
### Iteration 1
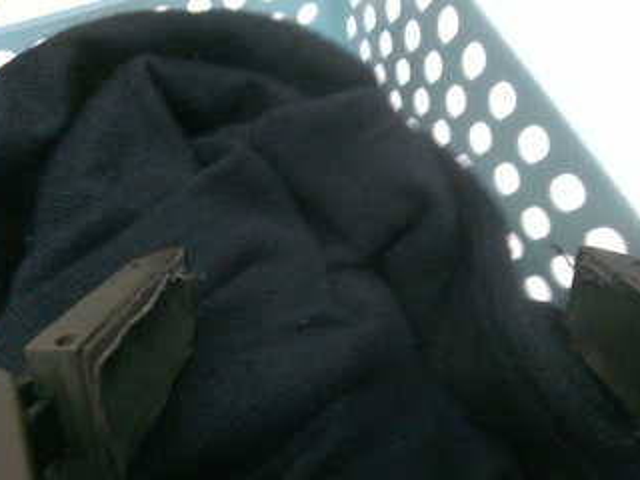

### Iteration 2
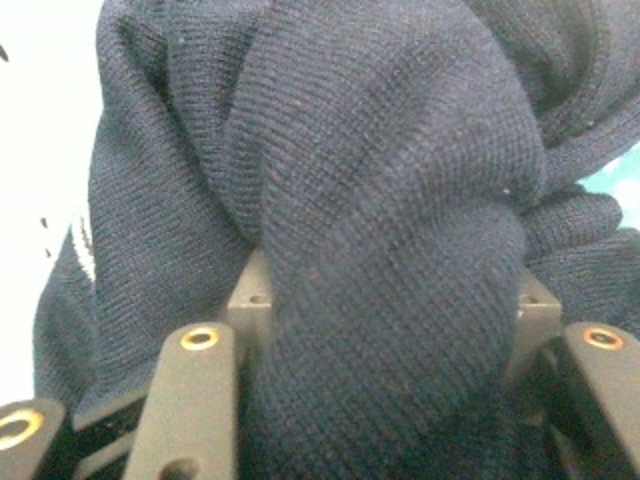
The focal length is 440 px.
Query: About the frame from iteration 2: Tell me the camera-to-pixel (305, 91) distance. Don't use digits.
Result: eight centimetres
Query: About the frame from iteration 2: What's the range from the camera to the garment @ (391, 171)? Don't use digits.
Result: seven centimetres
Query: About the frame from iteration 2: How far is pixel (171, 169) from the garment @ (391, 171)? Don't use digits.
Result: six centimetres
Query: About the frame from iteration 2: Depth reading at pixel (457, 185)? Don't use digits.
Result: seven centimetres
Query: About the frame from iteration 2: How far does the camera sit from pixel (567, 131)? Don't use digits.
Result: nine centimetres
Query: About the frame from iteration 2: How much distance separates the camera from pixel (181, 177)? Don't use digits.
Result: eleven centimetres
